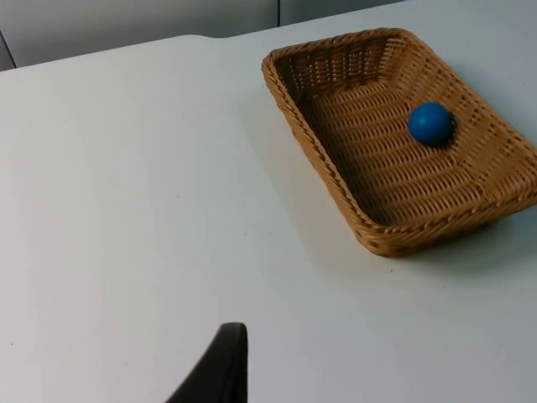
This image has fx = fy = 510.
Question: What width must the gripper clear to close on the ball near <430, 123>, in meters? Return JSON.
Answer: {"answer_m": 0.05}

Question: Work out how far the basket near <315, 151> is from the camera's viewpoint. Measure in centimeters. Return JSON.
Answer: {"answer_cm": 49}

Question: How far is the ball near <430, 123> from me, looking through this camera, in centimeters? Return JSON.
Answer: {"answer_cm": 56}

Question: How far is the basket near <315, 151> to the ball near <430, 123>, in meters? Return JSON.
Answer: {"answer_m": 0.16}

